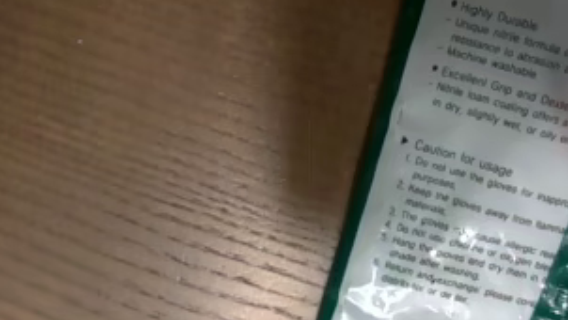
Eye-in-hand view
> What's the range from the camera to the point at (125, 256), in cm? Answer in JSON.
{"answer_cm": 17.8}
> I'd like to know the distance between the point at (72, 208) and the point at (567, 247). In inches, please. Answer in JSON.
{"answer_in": 5.3}
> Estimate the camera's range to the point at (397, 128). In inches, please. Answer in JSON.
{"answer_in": 5.9}
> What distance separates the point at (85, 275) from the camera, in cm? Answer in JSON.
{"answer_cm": 18.1}
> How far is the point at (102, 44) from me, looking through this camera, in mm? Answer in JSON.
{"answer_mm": 171}
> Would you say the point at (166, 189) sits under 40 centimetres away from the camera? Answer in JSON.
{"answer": true}
